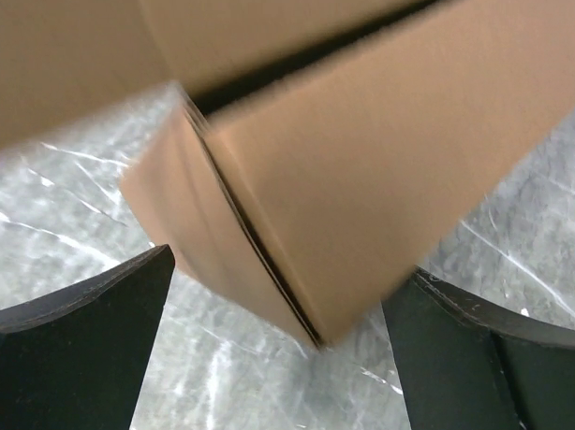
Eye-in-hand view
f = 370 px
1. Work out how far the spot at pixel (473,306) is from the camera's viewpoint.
3.5 in
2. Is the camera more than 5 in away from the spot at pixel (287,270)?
Nope
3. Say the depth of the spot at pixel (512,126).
4.8 in
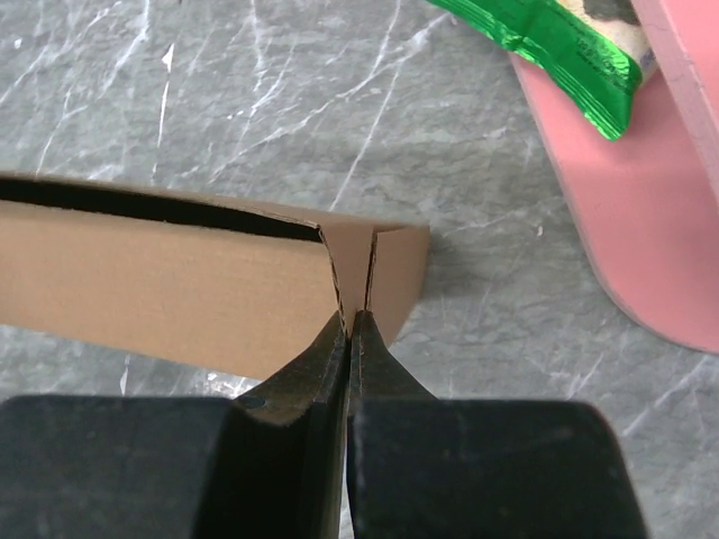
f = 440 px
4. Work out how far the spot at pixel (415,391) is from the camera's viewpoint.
3.2 in
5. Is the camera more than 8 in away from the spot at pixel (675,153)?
Yep
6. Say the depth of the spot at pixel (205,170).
15.5 in
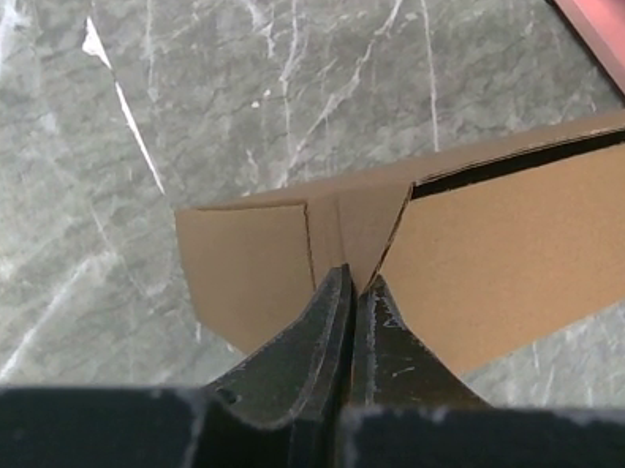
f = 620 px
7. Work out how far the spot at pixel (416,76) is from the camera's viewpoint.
16.2 in
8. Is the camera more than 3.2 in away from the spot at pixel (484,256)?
Yep
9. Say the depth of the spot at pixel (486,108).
17.0 in
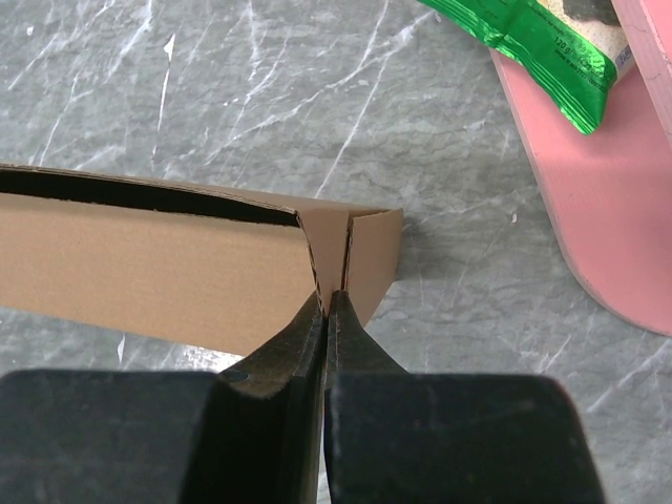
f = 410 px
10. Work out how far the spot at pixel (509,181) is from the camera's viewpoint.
13.2 in
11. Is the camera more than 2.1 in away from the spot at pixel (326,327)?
Yep
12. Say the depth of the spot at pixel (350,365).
3.2 in
